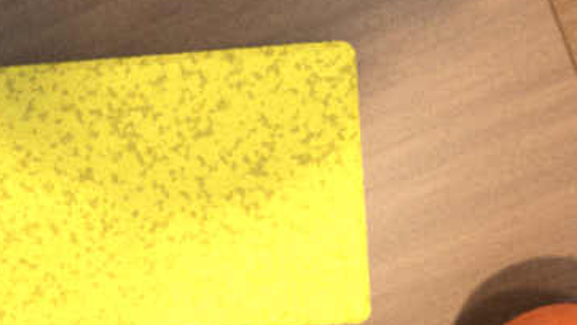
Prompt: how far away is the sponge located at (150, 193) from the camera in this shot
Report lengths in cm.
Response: 18.5

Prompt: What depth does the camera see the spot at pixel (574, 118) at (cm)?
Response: 21.8

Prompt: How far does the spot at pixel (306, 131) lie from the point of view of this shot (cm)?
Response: 18.3

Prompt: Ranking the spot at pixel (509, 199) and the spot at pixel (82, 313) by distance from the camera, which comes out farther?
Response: spot at pixel (509, 199)

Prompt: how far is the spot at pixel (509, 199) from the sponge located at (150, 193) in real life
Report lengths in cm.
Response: 10.5

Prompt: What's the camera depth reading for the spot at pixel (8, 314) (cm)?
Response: 19.0

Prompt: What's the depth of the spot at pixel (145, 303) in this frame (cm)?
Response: 19.0

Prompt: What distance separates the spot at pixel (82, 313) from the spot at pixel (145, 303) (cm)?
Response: 1.7

